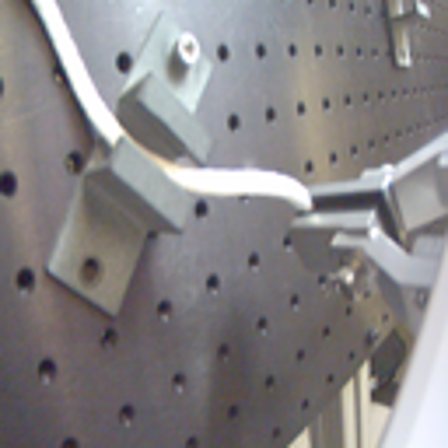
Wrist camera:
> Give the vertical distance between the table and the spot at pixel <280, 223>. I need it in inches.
0.0 inches
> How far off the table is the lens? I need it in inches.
5.1 inches
